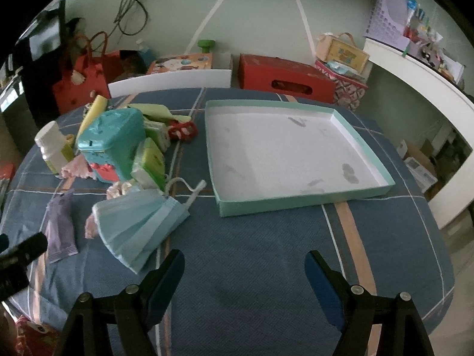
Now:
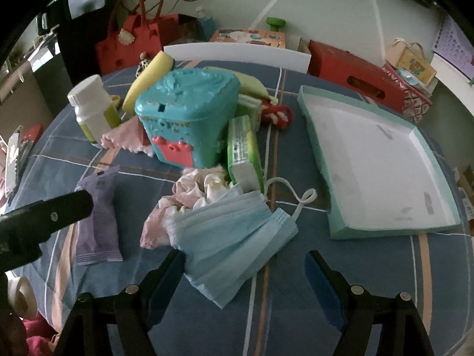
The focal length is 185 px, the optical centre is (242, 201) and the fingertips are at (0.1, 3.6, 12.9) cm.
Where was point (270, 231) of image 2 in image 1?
[162, 214]
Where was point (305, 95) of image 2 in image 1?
[209, 109]
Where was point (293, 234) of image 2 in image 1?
[185, 216]
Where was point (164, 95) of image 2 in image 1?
[92, 134]
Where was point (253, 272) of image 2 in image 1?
[154, 245]
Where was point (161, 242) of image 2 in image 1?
[95, 231]
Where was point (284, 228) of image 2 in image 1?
[174, 210]
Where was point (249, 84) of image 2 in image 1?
[158, 111]
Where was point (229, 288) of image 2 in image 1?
[138, 257]
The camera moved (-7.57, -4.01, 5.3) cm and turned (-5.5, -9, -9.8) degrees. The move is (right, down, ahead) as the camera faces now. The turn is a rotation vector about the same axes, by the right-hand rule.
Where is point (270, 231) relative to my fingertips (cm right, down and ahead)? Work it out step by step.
Same point in image 1: (162, 214)
Lens distortion: too large to triangulate
Estimated depth ≈ 13.3 cm
Right of the camera = (x − centre x) × depth ÷ focal length = (270 − 242) × 13.3 ÷ 185 = 2.0 cm
Down from the camera = (y − centre y) × depth ÷ focal length = (231 − 201) × 13.3 ÷ 185 = 2.2 cm
Offset = (right, down, depth) − fingertips = (2.0, 2.2, 13.3) − (0.1, 3.6, 12.9) = (1.9, -1.4, 0.4) cm
Would closing now pinch that exact spot? maybe
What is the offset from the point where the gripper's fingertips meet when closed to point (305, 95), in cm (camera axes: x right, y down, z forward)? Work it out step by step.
Same point in image 1: (209, 109)
Lens distortion: too large to triangulate
Estimated depth ≈ 25.3 cm
Right of the camera ≈ 10.3 cm
Down from the camera ≈ -17.1 cm
Offset = (right, down, depth) − fingertips = (10.3, -17.1, 25.3) − (0.1, 3.6, 12.9) = (10.2, -20.7, 12.4) cm
Would closing now pinch that exact spot? no
